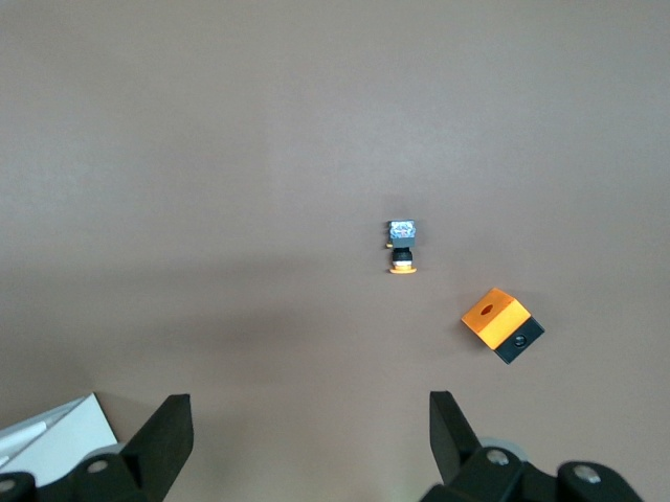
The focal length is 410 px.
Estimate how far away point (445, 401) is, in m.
0.14
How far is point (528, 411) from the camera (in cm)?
64.7
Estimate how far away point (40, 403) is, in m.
0.63
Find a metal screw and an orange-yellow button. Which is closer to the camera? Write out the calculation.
Metal screw: at (584, 473), depth ≈ 9.5 cm
Orange-yellow button: at (498, 314), depth ≈ 54.9 cm
Comparison: 9.5 < 54.9
Answer: metal screw
